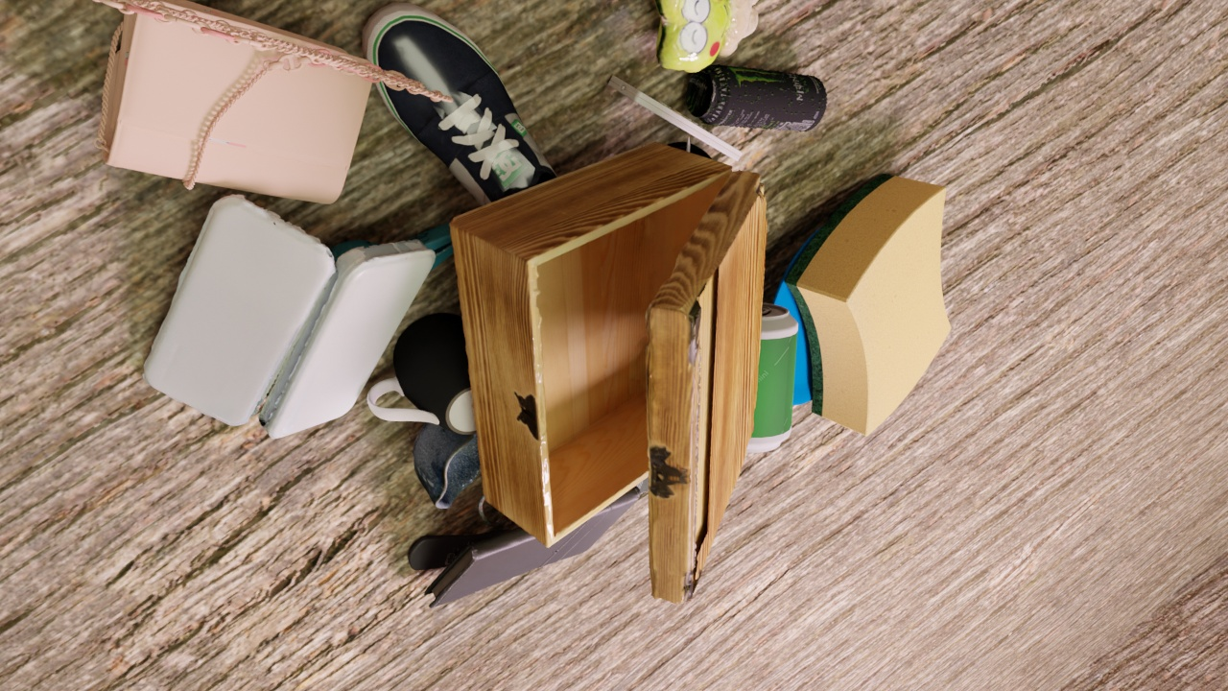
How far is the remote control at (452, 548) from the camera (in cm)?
97.2
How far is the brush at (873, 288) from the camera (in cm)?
99.8
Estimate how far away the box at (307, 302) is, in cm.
68.7
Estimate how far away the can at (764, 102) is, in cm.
81.7
